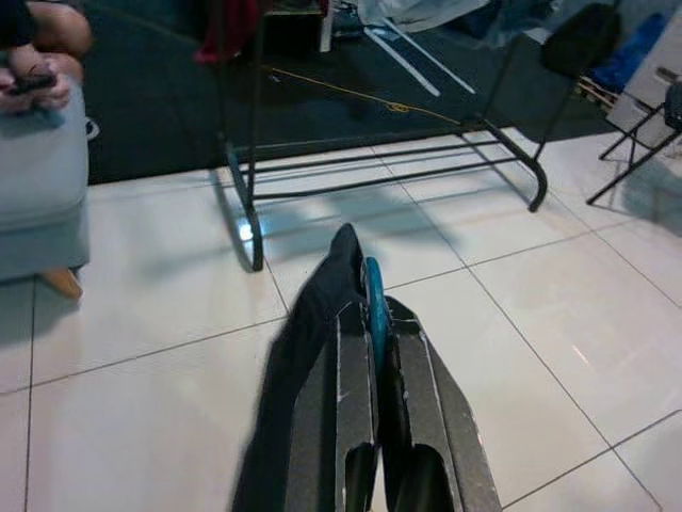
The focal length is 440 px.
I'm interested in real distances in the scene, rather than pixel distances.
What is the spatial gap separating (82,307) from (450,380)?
1031mm

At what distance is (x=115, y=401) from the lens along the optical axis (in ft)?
2.70

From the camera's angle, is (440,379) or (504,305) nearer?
(440,379)

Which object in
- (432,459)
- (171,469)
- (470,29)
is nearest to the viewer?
(432,459)

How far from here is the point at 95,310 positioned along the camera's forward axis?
92.4 centimetres

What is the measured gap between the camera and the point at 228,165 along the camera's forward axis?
53.43 inches

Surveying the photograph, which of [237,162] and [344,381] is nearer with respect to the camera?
[344,381]

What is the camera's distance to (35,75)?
0.84 meters

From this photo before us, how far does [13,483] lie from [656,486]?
4.010 feet

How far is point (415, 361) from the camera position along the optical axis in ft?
0.26

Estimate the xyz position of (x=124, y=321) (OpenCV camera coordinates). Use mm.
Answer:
(-477, 143, 923)

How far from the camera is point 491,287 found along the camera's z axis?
1.21 m

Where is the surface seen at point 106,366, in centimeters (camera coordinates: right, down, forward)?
(-47.8, 22.1, 85.3)

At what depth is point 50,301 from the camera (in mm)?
917

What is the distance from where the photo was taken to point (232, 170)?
1224mm

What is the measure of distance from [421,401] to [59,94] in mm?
1021

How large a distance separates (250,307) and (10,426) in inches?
19.33

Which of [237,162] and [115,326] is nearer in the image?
[115,326]

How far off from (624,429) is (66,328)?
1241mm

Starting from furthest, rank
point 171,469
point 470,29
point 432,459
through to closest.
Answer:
point 470,29 > point 171,469 > point 432,459

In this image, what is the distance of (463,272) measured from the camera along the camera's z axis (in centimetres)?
123.5

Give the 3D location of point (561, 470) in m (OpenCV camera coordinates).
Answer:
(0.442, 0.443, 0.879)

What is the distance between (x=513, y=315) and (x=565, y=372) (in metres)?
0.19
